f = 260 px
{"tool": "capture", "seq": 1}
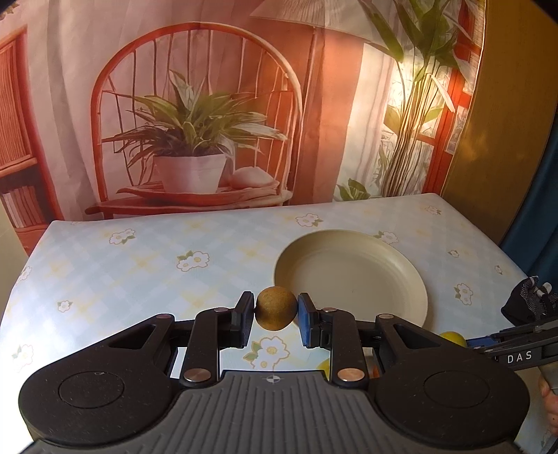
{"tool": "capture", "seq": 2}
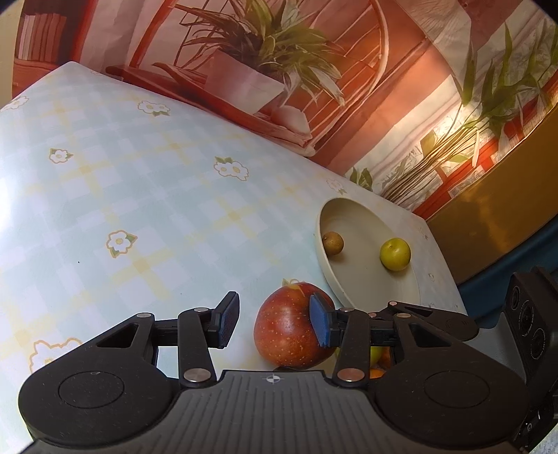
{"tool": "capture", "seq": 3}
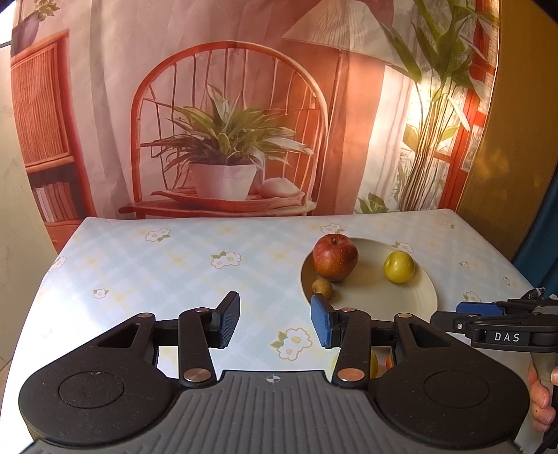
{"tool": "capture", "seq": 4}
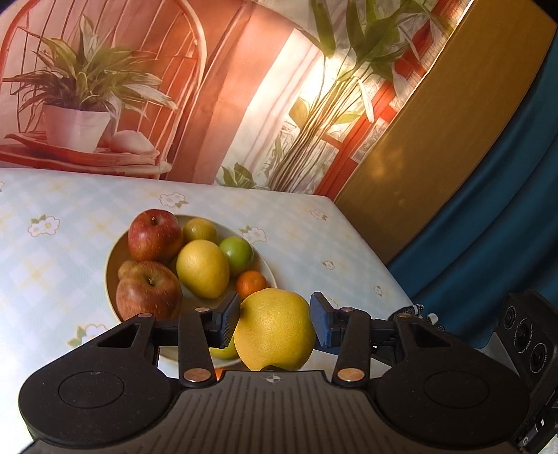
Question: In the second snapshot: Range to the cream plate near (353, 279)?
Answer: 297 mm

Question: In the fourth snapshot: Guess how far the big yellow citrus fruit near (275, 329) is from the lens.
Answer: 136 mm

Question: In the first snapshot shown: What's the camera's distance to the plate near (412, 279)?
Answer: 307 mm

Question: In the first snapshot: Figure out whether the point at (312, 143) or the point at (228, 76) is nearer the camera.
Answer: The point at (228, 76)

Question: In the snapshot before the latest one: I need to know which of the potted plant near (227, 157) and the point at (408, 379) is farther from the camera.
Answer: The potted plant near (227, 157)

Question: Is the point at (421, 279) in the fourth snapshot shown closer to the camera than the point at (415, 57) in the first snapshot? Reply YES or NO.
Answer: NO

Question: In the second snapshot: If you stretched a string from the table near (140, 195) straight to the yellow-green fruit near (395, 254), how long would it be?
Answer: 318 mm

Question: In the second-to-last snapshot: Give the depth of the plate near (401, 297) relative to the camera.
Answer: 331 mm

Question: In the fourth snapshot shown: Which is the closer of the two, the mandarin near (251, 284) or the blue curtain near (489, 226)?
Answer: The mandarin

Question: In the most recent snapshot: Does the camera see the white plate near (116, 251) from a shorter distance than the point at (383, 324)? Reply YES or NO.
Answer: NO

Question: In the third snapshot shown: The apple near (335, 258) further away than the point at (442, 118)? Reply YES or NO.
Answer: NO

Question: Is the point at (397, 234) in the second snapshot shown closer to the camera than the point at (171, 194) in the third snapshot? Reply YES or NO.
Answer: YES

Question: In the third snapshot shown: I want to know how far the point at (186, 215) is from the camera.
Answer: 585 mm

